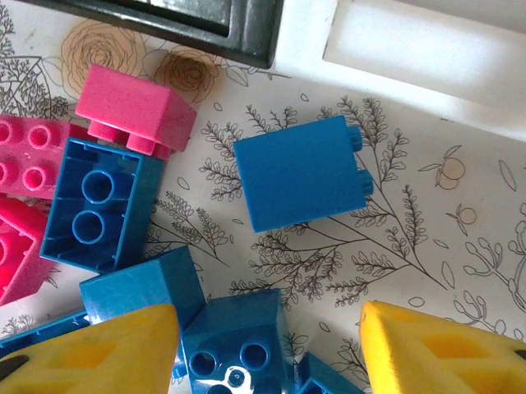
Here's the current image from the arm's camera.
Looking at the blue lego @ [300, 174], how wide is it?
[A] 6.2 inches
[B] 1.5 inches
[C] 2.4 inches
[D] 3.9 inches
[B]
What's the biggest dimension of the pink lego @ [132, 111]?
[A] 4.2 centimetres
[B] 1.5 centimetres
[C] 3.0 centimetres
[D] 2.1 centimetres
[A]
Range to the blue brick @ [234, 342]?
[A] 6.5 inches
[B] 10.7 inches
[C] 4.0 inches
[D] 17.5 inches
[C]
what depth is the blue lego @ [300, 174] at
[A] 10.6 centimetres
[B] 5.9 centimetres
[A]
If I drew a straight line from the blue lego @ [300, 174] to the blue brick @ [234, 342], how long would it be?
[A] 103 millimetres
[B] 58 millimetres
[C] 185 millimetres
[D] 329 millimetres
[B]
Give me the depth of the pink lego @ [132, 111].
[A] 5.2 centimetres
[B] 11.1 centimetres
[B]
